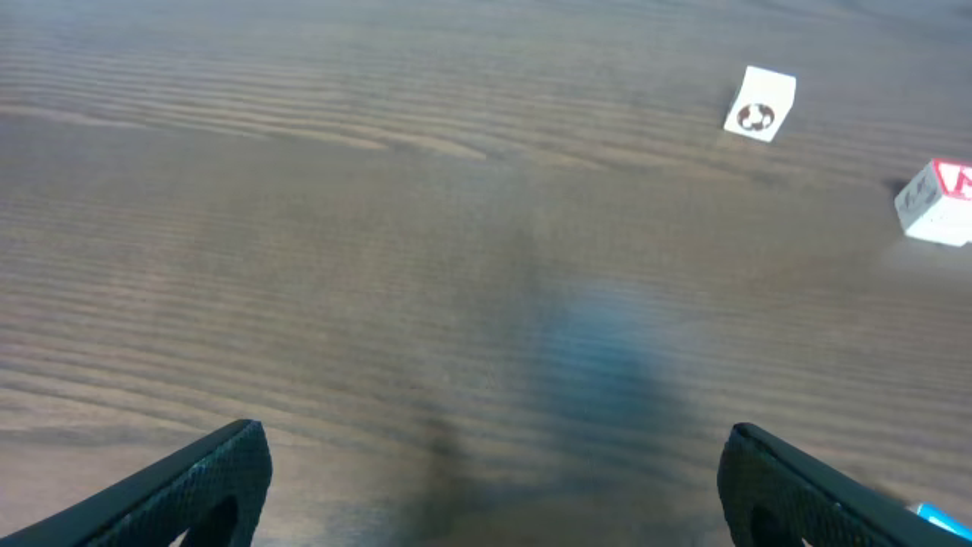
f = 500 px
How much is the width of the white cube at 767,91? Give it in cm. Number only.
3.1
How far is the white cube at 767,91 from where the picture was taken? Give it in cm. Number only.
29.8
